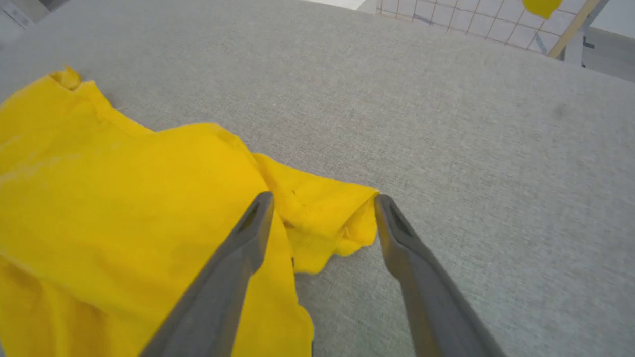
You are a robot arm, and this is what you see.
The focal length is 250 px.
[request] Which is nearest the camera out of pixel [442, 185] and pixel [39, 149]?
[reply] Pretty sure it's pixel [442, 185].
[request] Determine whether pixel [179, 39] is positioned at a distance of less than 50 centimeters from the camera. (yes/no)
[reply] Yes.
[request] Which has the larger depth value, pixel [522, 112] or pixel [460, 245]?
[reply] Pixel [522, 112] is farther.
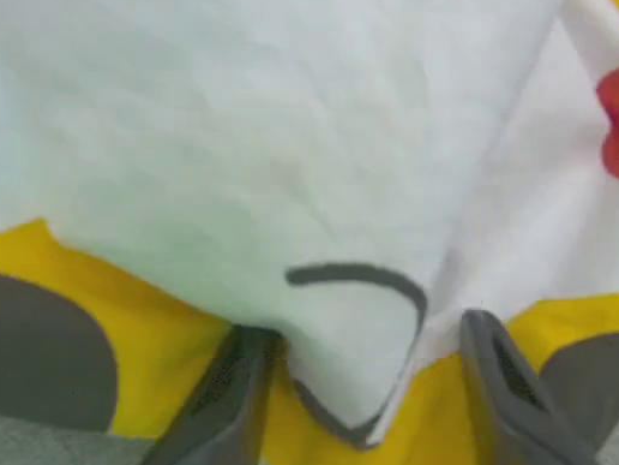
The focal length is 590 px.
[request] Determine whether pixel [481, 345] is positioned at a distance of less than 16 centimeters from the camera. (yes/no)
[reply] Yes.
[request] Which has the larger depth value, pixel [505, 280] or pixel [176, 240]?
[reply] Pixel [505, 280] is farther.
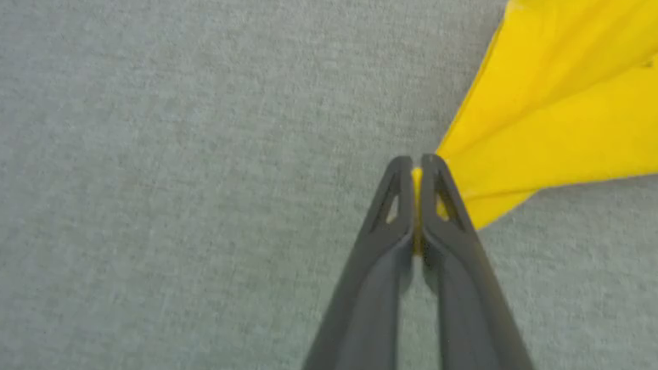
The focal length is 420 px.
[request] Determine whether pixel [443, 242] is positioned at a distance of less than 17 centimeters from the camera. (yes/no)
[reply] Yes.
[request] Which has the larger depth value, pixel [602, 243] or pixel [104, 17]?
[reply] Pixel [104, 17] is farther.
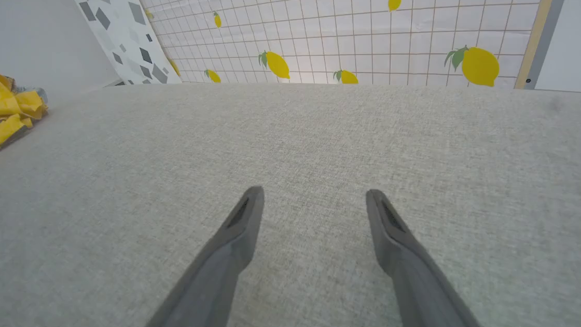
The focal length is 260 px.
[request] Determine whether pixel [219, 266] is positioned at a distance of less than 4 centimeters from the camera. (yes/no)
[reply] No.
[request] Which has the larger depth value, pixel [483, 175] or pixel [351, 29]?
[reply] Pixel [351, 29] is farther.
